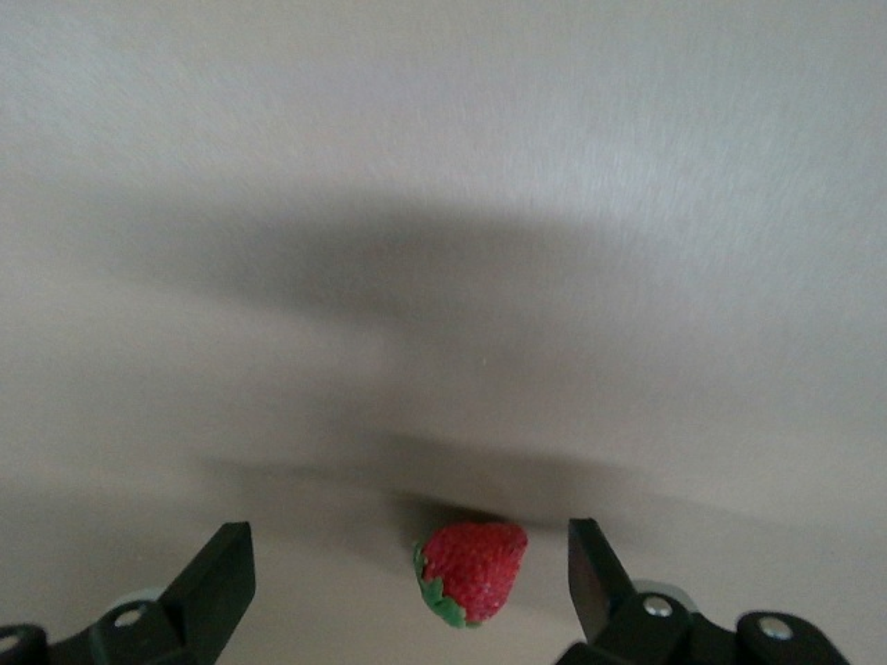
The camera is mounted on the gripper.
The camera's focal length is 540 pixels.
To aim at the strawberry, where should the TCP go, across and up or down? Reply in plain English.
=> Shift 0.017 metres right and 0.012 metres down.
